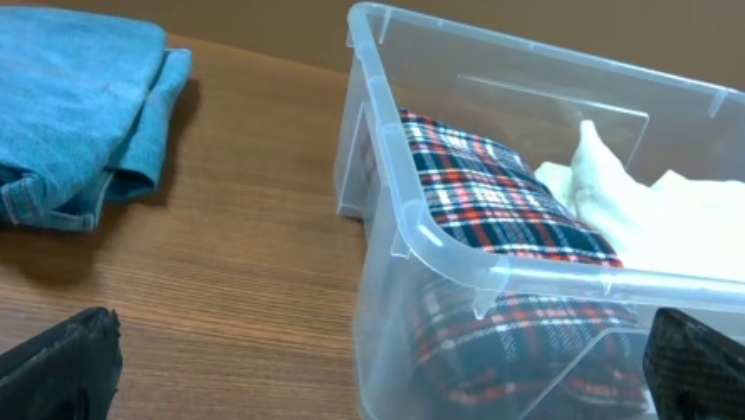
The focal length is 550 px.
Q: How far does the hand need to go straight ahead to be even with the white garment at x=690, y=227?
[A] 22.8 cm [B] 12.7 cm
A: [A] 22.8 cm
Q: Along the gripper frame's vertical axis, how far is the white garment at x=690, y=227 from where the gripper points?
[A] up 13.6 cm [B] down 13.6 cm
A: [B] down 13.6 cm
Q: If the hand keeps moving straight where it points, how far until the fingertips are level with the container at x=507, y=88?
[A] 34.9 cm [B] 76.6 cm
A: [A] 34.9 cm
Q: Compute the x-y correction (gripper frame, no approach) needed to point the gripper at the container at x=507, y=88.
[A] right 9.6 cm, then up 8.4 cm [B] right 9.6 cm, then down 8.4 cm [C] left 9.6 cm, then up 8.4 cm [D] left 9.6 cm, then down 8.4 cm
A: [B] right 9.6 cm, then down 8.4 cm
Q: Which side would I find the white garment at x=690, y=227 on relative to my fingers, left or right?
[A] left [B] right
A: [B] right
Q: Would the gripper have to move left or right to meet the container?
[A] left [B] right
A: [B] right
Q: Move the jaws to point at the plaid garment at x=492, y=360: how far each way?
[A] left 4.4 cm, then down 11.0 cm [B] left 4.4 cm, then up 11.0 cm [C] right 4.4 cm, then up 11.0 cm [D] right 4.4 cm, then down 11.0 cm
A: [D] right 4.4 cm, then down 11.0 cm
